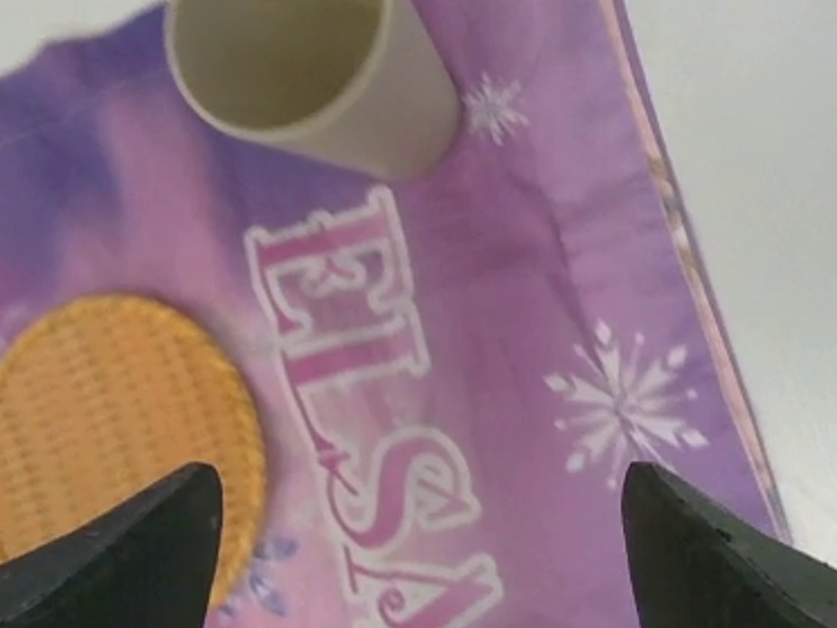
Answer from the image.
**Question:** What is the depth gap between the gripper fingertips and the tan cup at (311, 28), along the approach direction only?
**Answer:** approx. 11 inches

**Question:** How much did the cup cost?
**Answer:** Can't tell from the photo

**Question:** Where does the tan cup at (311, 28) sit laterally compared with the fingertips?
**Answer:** left 2 inches

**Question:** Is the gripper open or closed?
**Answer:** Open

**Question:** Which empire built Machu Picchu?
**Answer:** The Inca Empire

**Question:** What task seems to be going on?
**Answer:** A gripper seems to be moving over a purple mat, perhaps to handle the cup or the round orange-tan item.

